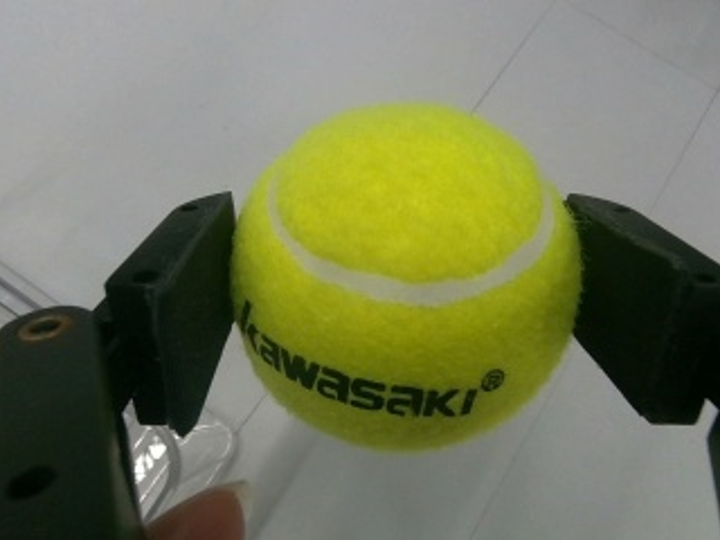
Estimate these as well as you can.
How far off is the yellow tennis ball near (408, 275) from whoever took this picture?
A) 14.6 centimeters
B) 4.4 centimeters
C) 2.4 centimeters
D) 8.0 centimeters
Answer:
D
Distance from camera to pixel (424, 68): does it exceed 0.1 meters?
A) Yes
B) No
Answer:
A
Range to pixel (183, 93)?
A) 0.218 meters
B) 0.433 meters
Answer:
A
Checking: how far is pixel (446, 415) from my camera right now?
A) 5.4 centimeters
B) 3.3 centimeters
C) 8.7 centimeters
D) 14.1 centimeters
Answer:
C
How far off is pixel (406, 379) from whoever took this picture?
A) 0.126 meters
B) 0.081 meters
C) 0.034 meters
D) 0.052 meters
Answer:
B
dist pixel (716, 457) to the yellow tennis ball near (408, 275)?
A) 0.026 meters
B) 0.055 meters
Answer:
B
